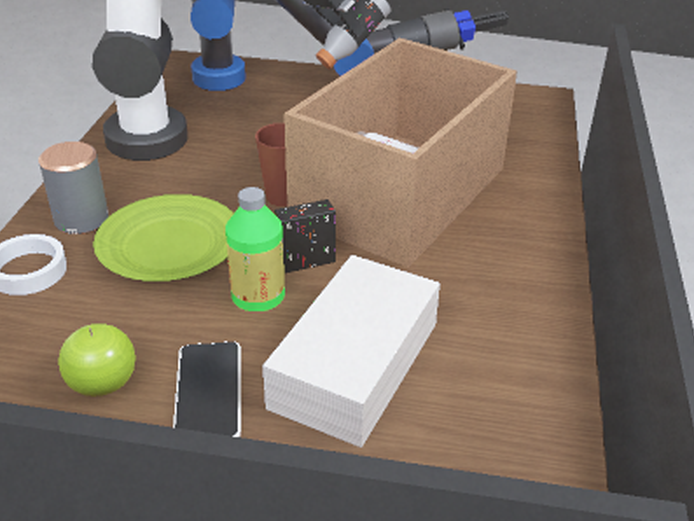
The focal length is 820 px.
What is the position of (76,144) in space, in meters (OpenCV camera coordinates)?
(-0.369, -0.159, 1.126)

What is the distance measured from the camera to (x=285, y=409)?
35.01 inches

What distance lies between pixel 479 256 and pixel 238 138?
1.552ft

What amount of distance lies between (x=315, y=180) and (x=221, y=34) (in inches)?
18.11

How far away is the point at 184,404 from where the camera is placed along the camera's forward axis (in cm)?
90.0

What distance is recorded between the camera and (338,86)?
1151 millimetres

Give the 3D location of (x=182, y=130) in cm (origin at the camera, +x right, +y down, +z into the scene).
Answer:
(-26.3, -20.9, 131.7)

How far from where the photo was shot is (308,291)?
106.2 cm

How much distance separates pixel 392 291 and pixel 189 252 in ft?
1.021

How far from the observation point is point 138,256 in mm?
1107

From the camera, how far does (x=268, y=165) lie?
1.161m

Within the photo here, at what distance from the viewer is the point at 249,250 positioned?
3.182 ft

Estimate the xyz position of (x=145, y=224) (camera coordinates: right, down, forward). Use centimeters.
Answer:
(-28.2, -5.1, 116.1)

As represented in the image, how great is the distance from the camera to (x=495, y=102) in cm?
116.1

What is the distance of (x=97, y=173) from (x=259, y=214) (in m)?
0.289

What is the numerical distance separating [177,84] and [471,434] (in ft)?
3.017

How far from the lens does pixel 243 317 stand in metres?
1.022
